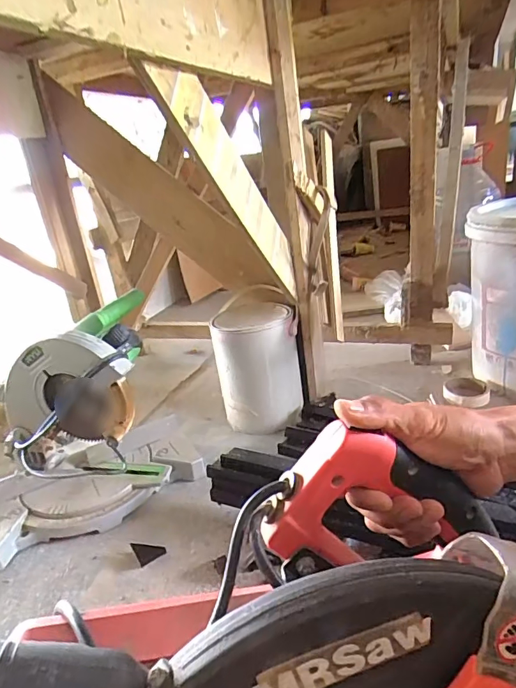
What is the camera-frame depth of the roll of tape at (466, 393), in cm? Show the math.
Edges: (442, 391), (490, 393)
Actual span across the view ≈ 10.2 cm
Apparent span = √((490 - 442)² + (393 - 391)²) = 48 px
Focal length ≈ 460 px
Depth = focal length × actual span / apparent span = 460 × 10.2 / 48 = 97.8 cm
